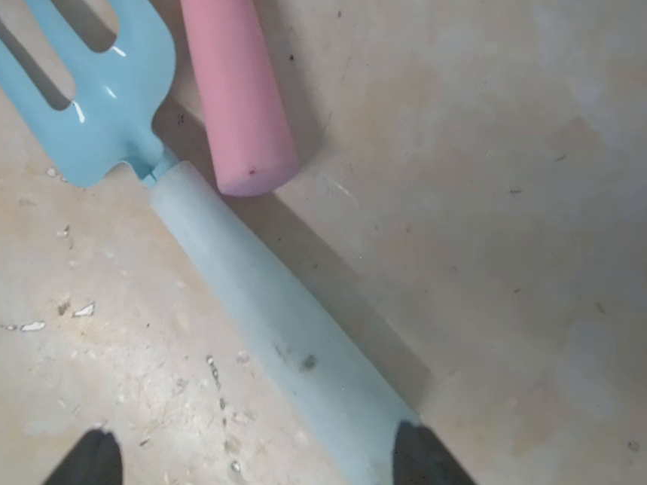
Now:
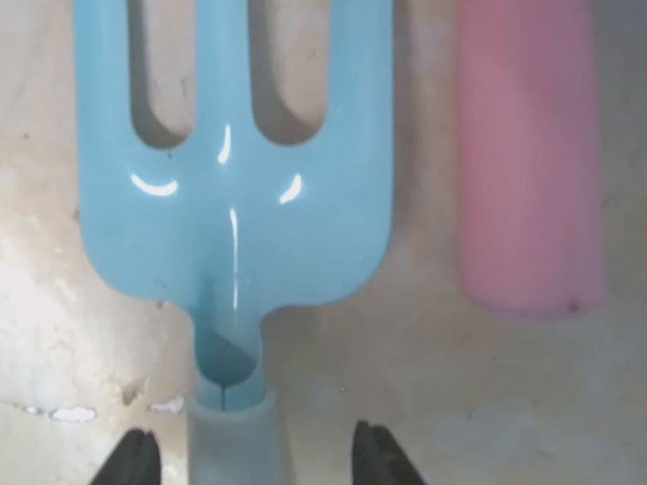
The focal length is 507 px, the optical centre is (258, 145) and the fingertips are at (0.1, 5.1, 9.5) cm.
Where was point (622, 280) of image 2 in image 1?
[355, 165]
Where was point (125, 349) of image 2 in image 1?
[56, 279]
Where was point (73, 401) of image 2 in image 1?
[31, 318]
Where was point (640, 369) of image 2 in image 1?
[384, 225]
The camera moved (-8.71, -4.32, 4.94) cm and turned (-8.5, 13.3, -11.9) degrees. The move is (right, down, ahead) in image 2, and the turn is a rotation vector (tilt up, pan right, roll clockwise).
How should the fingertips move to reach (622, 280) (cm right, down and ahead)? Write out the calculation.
Same point in image 1: (355, 165)
Lens distortion: small
Without the rotation = (355, 165) rotated by (8.5, -13.3, 11.9) degrees = (239, 97)
Shift in x = 239 - 622 = -383 px
Pixels from centre = 239 - 258 = -19 px
Depth = (focal length * move right - pixels from centre * move ahead) / shift = (507 * (-8.71) - (-19) * 4.94) / (-383) = (-4415.97 - (-93.86)) / (-383) = -4322.11 / (-383) = 11.3 cm
Right of the camera ~ 8.1 cm
Down from the camera ~ 2.8 cm
From the fingertips = (right, down, depth) - fingertips = (8.1, 2.8, 11.3) - (0.1, 5.1, 9.5) = (8.0, -2.3, 1.8) cm
Is that point where the fingertips would close? no
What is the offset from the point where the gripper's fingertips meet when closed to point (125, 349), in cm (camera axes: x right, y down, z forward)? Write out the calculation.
Same point in image 1: (56, 279)
Lens distortion: small
Without the rotation = (56, 279) rotated by (8.5, -13.3, 11.9) degrees = (-109, 152)
Shift in x = -109 - 125 = -234 px
Pixels from centre = -109 - 258 = -367 px
Depth = (focal length * move right - pixels from centre * move ahead) / shift = (507 * (-8.71) - (-367) * 4.94) / (-234) = (-4415.97 - (-1812.98)) / (-234) = -2602.99 / (-234) = 11.1 cm
Right of the camera ~ -2.9 cm
Down from the camera ~ 4.2 cm
From the fingertips = (right, down, depth) - fingertips = (-2.9, 4.2, 11.1) - (0.1, 5.1, 9.5) = (-3.0, -0.9, 1.6) cm
Is that point where the fingertips would close? no
